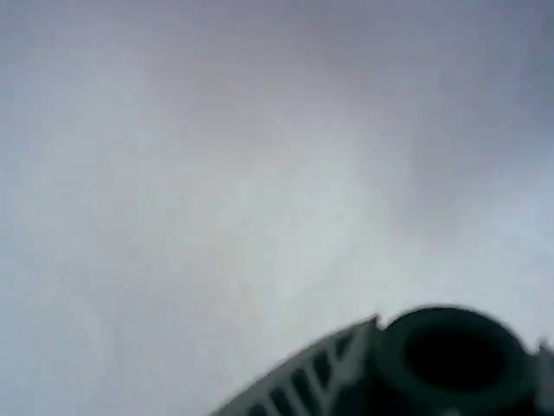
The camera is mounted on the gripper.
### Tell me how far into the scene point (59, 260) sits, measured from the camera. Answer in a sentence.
That's 162mm.

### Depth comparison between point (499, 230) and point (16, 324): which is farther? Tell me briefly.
Point (499, 230).

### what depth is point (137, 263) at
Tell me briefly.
163mm or so.

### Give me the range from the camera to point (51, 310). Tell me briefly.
Roughly 152mm from the viewpoint.

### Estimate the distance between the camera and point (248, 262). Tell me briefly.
166mm.

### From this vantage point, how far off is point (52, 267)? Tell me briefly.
Roughly 161mm.

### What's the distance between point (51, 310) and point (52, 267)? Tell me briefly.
Roughly 18mm.

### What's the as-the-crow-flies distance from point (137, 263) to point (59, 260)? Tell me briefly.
approx 32mm

